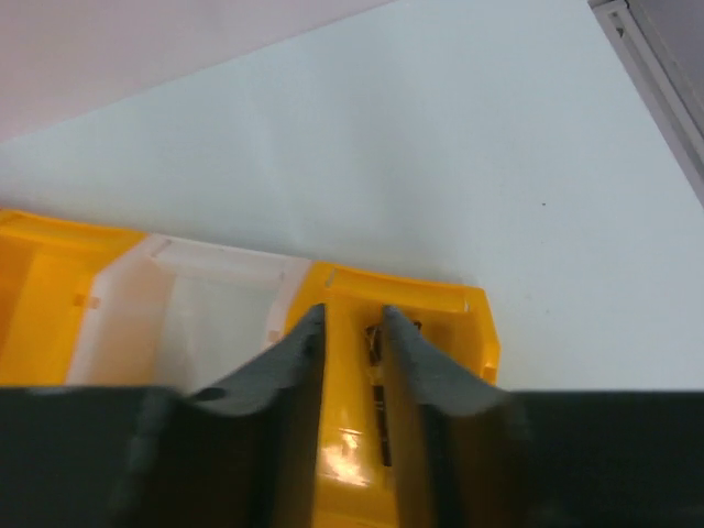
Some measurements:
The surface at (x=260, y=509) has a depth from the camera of 66 mm.
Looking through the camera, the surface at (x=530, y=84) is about 352 mm away.
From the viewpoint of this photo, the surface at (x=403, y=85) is 356 mm away.
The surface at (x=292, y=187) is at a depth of 342 mm.
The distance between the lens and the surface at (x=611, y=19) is 373 mm.
